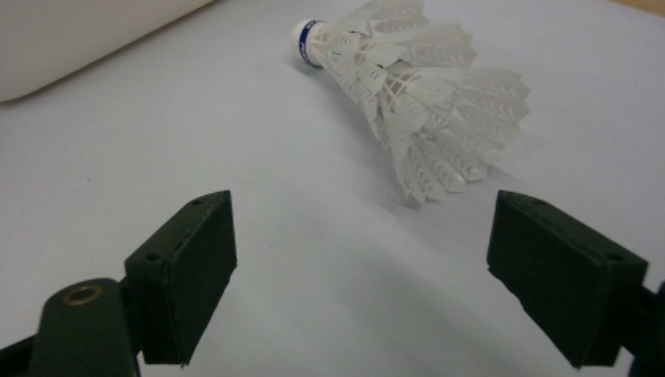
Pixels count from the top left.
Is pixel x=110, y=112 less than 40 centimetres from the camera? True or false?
true
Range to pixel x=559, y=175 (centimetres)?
Close to 17 centimetres.
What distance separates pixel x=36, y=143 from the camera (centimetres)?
Roughly 19 centimetres from the viewpoint.
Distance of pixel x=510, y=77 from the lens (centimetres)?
It's roughly 15 centimetres from the lens.
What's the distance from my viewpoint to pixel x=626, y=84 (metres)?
Depth: 0.20 metres.
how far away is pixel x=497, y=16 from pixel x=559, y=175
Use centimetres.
Around 15 centimetres, point to point.
